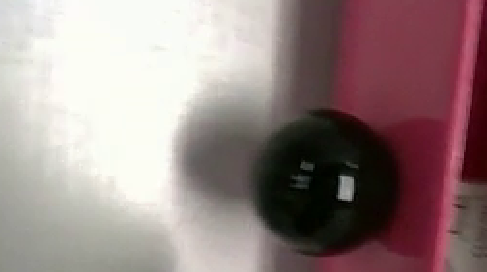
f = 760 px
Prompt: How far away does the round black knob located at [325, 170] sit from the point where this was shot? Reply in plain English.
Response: That's 14.8 centimetres.

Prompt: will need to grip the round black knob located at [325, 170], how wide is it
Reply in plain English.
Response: About 2.8 centimetres, judging by the image.

